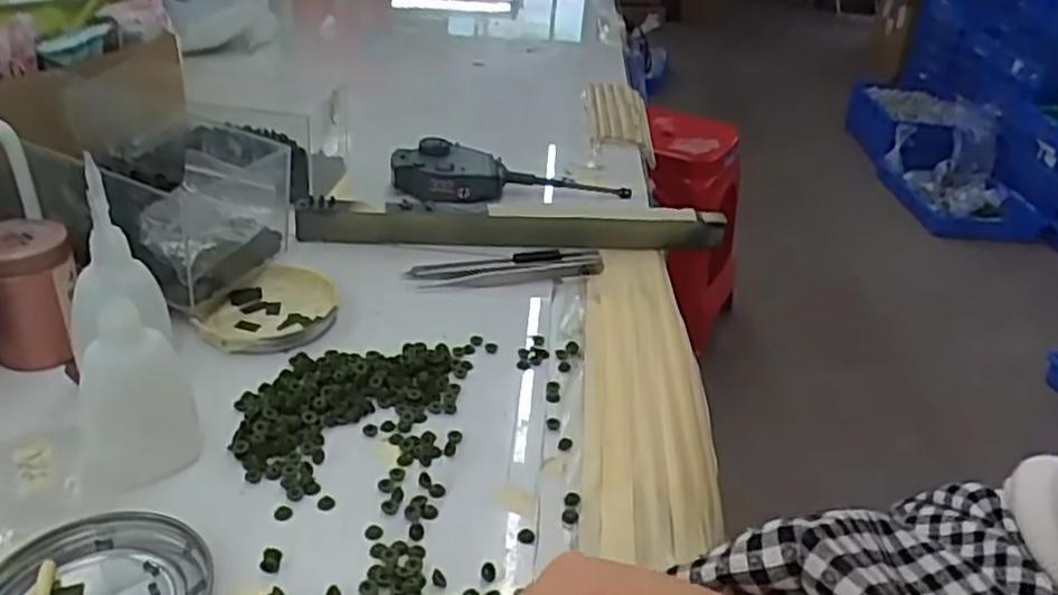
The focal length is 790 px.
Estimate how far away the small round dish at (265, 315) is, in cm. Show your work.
Edge pixels: (218, 349), (328, 278)
Real size ≈ 7.5 cm
Apparent size = √((328 - 218)² + (349 - 278)²) = 131 px
Distance from the camera = focal length · real size / apparent size = 790 · 7.5 / 131 = 45.2 cm
